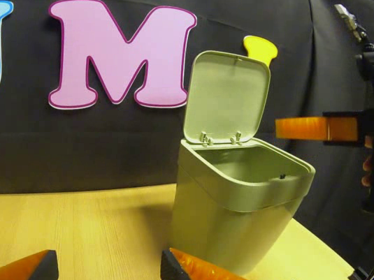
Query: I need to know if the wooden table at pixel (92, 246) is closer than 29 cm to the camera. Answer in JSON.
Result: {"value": false}
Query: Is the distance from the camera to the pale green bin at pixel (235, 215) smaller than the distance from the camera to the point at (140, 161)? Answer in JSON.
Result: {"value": true}
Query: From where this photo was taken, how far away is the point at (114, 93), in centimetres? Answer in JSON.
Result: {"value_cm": 48.9}
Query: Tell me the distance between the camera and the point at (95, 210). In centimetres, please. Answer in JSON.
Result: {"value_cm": 54.1}
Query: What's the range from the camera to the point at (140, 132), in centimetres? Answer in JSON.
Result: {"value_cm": 57.7}
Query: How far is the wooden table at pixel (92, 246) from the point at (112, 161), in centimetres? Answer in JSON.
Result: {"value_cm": 26.7}
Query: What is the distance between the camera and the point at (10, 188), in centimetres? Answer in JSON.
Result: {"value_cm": 46.8}
